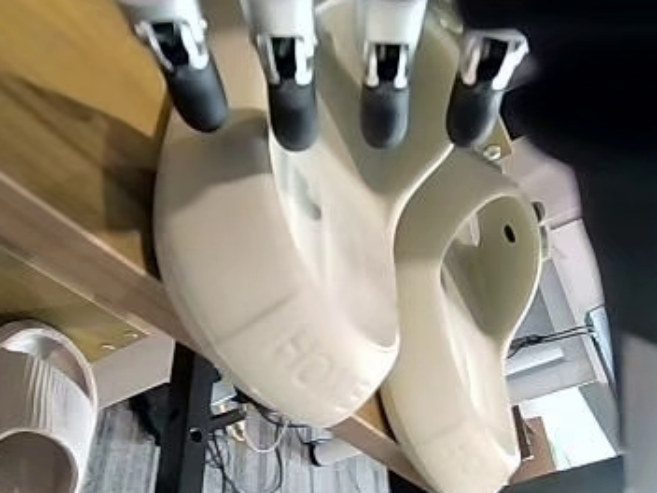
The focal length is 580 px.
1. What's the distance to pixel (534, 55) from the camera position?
~6.5 cm.
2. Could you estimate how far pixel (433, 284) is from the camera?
~23.7 cm.
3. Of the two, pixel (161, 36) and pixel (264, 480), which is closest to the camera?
Pixel (161, 36).
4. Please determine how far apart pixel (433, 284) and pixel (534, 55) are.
~17.7 cm.
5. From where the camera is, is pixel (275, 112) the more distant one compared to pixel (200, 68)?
Yep.
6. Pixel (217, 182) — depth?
~13.2 cm.
